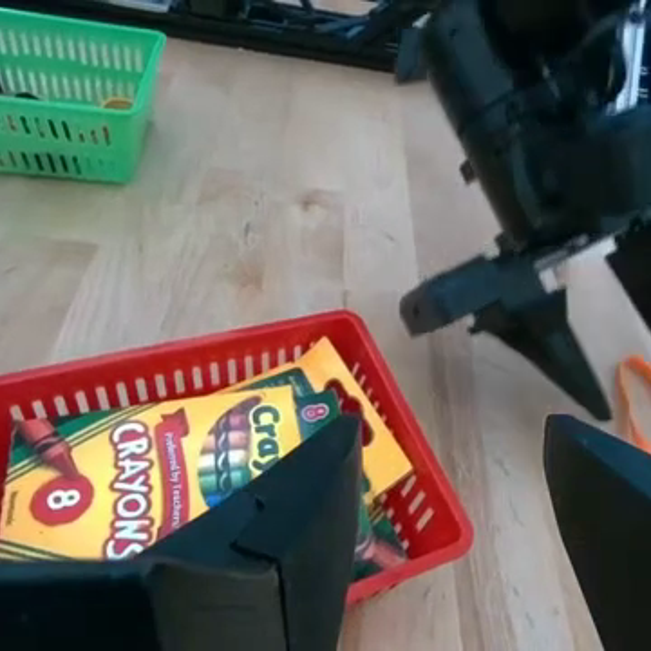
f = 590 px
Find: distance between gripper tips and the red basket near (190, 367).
153 millimetres.
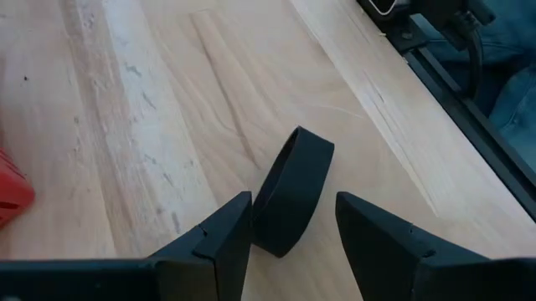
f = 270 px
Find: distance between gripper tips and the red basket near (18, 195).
114 millimetres.
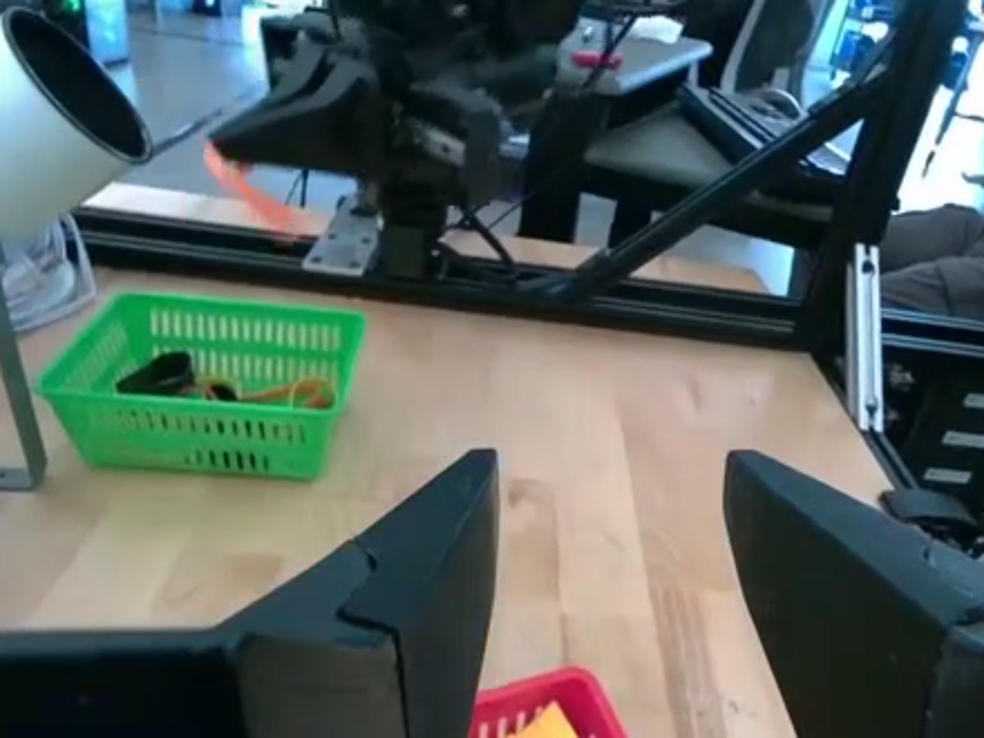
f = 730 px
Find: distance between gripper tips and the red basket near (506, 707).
181 millimetres.
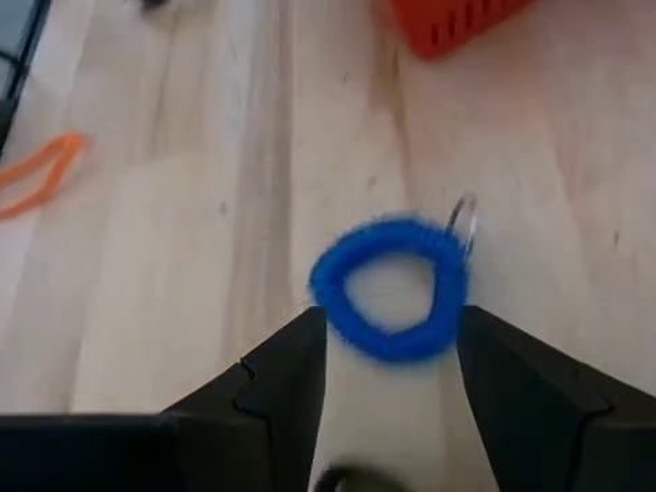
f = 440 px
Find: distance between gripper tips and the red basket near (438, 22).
109 millimetres.
